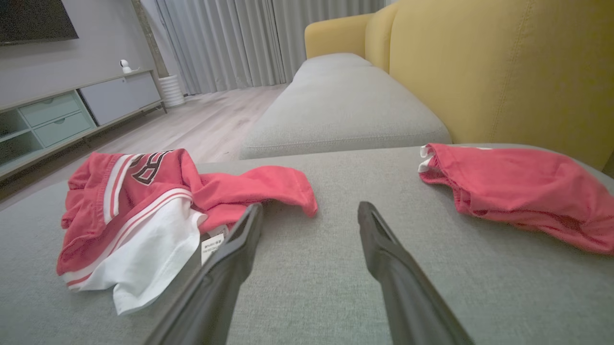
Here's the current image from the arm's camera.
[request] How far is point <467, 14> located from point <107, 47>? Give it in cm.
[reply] About 322.2 cm.
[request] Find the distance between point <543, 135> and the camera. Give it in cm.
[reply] Approximately 46.3 cm.
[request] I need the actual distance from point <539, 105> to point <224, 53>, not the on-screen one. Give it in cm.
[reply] Best guess: 385.6 cm.
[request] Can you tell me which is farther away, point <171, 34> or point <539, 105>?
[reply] I think point <171, 34>.
